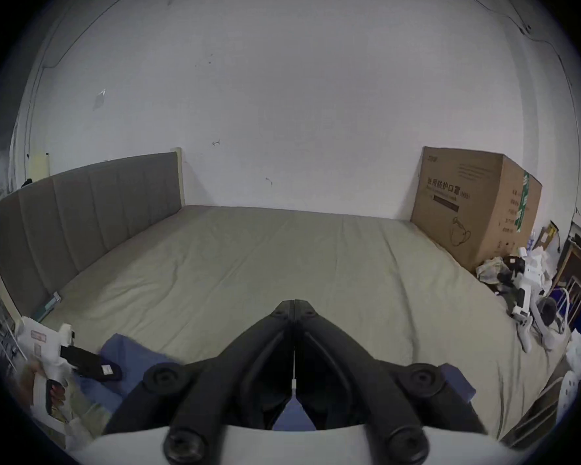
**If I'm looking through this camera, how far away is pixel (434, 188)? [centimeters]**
79.7 centimeters

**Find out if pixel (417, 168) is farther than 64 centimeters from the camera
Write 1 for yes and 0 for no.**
1

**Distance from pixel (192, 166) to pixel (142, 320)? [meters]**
0.984 meters

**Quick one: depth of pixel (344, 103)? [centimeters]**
81.6 centimeters

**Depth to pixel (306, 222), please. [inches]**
35.6 inches

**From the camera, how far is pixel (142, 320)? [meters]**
0.299 meters

